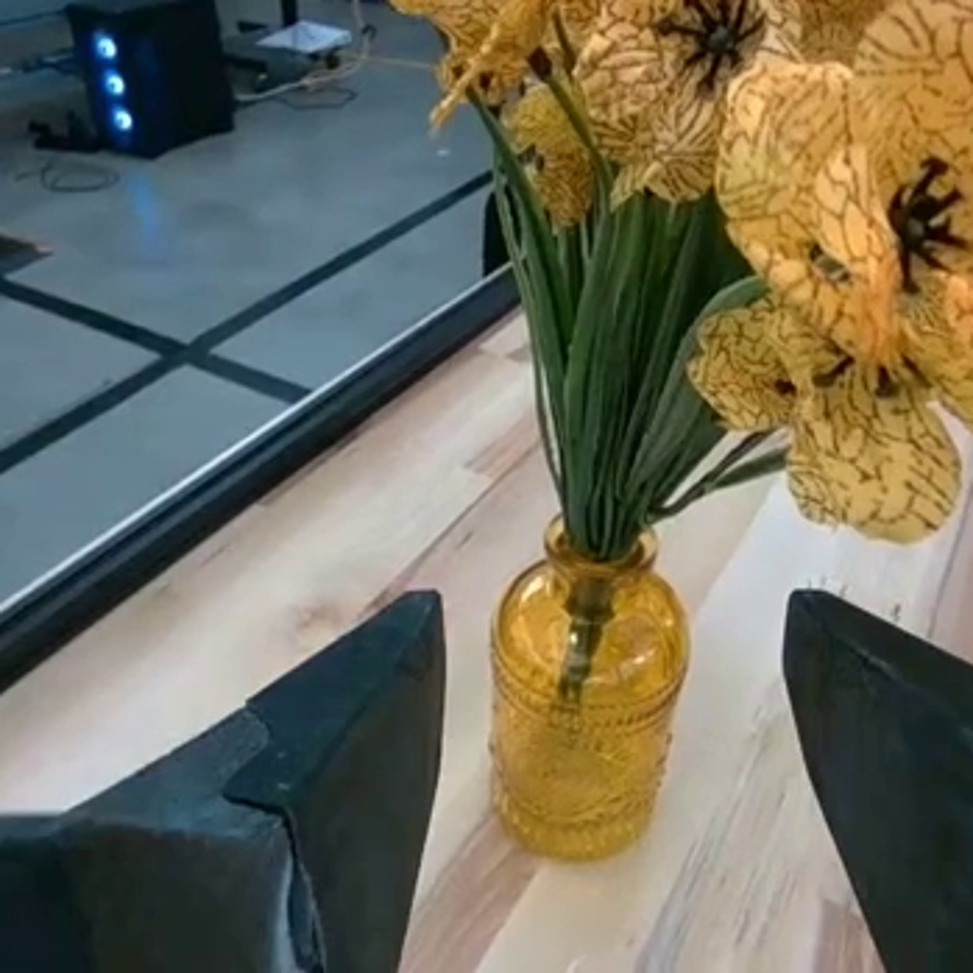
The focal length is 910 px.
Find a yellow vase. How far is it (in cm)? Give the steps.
Location: (584, 701)
Edges: (494, 690), (678, 690)
Apparent span = 678 − 494 = 184 px
True span ≈ 5.9 cm
Distance = focal length × true span / apparent span = 910 × 5.9 / 184 = 29.2 cm
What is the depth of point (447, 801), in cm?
33.6
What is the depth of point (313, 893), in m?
0.06
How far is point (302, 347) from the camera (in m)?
2.33
